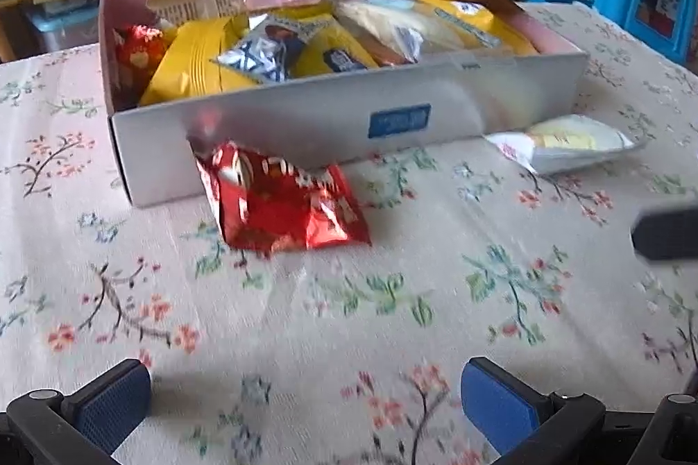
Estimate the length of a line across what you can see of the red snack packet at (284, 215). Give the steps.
True size ≈ 3.5 cm
Opposite edges: (279, 158), (288, 250)
Size in the image = √((288 − 279)² + (250 − 158)²) = 92 px
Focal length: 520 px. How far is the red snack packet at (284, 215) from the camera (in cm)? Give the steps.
Distance from the camera = focal length × true size / size in the image = 520 × 3.5 / 92 = 19.8 cm
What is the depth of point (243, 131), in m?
0.20
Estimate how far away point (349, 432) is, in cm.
14.4
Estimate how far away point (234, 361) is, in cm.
16.1
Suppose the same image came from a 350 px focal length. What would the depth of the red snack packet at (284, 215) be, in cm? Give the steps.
Distance from the camera = focal length × true size / size in the image = 350 × 3.5 / 92 = 13.3 cm
